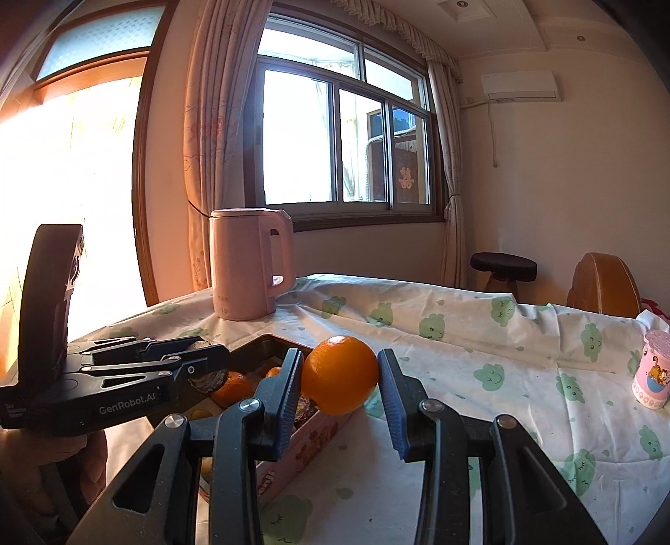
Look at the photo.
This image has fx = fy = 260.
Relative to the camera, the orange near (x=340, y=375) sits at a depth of 10cm.
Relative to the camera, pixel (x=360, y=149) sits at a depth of 164cm.
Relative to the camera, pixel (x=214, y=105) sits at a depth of 81cm.
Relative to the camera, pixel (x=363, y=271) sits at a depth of 170cm.
